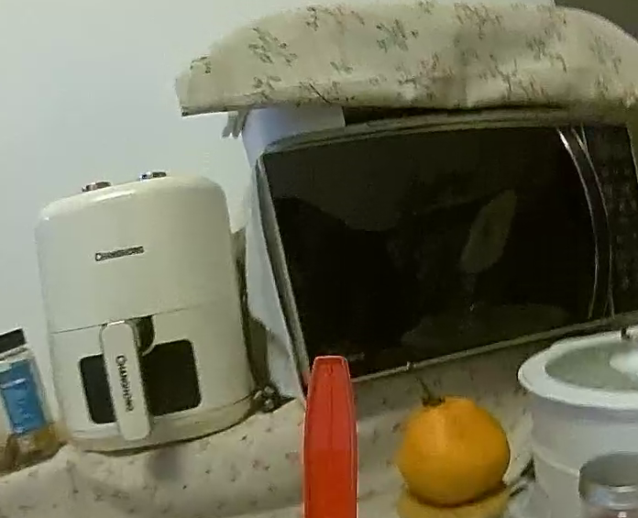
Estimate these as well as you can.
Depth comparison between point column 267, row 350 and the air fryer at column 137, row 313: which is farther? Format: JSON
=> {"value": "point column 267, row 350"}
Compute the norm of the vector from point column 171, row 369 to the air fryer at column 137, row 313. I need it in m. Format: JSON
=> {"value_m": 0.070}
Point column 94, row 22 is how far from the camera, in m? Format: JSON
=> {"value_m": 0.830}
